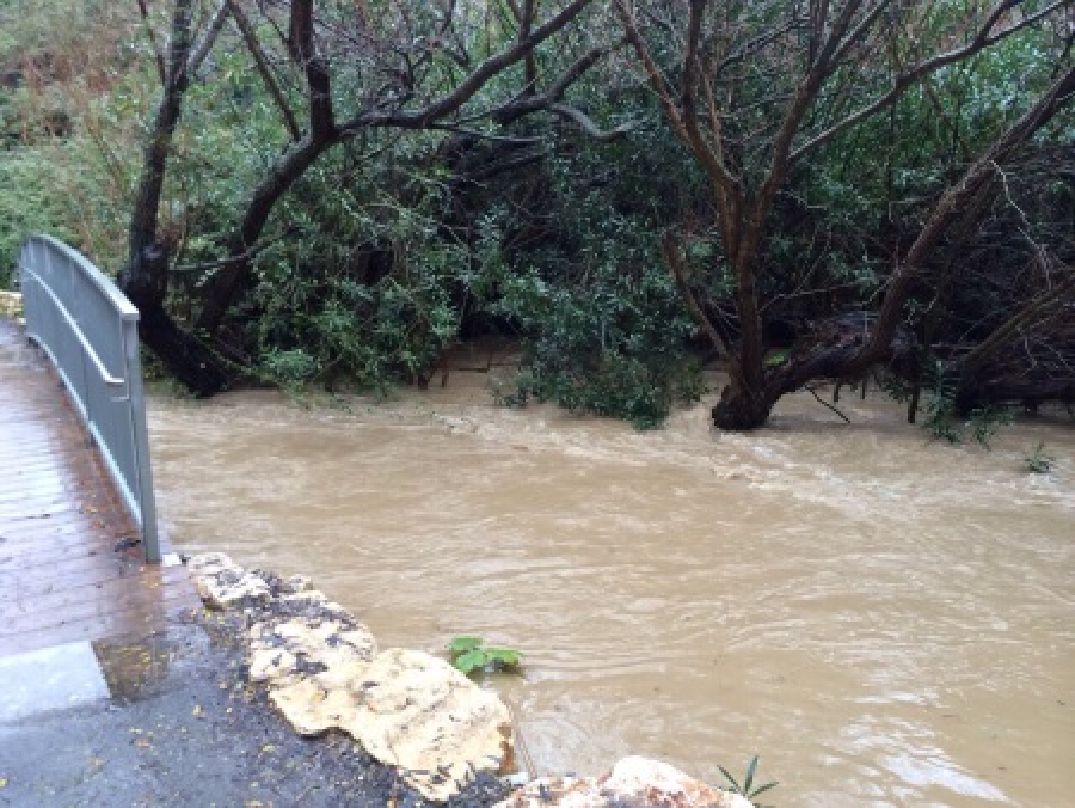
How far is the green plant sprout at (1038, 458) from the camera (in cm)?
893.0
